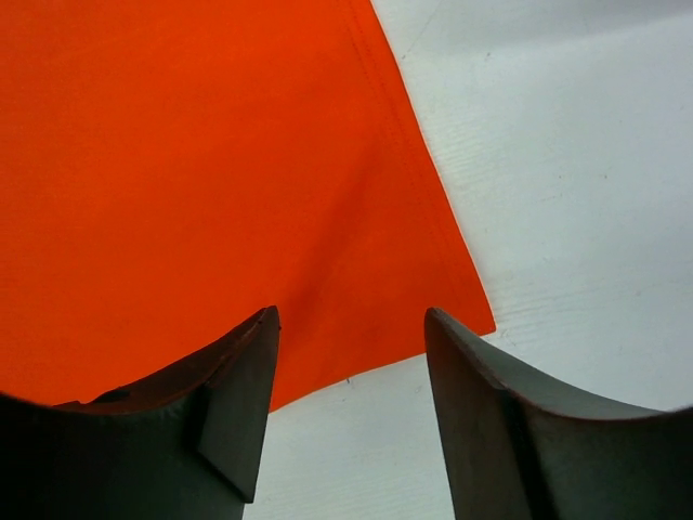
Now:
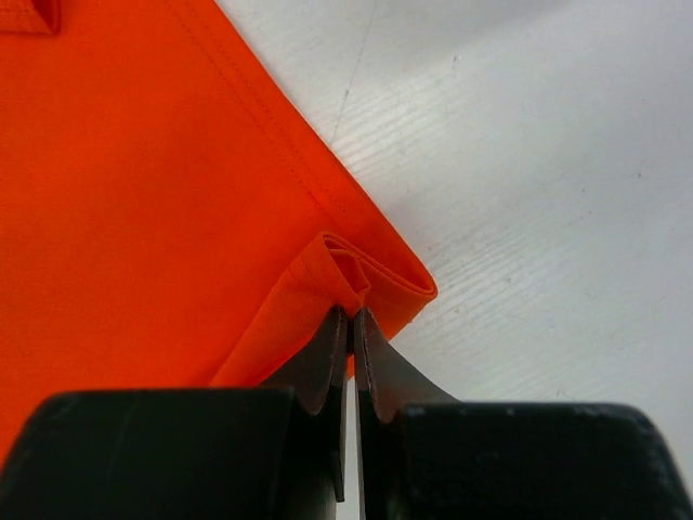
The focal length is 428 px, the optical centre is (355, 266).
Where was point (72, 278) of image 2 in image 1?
[157, 139]
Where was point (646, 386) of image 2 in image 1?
[575, 350]
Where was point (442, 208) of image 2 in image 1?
[449, 161]
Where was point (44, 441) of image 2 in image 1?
on the gripper
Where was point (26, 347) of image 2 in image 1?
[105, 181]
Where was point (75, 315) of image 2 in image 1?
[149, 168]
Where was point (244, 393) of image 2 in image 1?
on the gripper
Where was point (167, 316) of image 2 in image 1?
[218, 188]
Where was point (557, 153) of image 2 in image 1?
[546, 144]
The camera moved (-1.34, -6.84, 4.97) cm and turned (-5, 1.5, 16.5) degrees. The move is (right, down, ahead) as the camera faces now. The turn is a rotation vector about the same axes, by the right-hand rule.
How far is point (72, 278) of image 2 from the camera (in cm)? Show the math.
Match in image 1: (157, 139)
Lens distortion: small
With the camera's turn undone = (157, 139) rotated by (5, -1.5, -16.5) degrees = (104, 162)
Shift in y = 162 - 278 = -116 px
Pixels from centre = 162 - 266 = -104 px
Depth = (focal length · move down - pixels from centre · move ahead) / shift = (428 · (-6.84) - (-104) · 4.97) / (-116) = (-2927.52 - (-516.88)) / (-116) = -2410.64 / (-116) = 20.8 cm
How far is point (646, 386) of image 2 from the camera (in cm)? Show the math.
Match in image 1: (575, 350)
Lens distortion: small
With the camera's turn undone = (575, 350) rotated by (5, -1.5, -16.5) degrees = (569, 249)
Shift in y = 249 - 386 = -137 px
Pixels from centre = 249 - 266 = -17 px
Depth = (focal length · move down - pixels from centre · move ahead) / shift = (428 · (-6.84) - (-17) · 4.97) / (-137) = (-2927.52 - (-84.49)) / (-137) = -2843.03 / (-137) = 20.8 cm
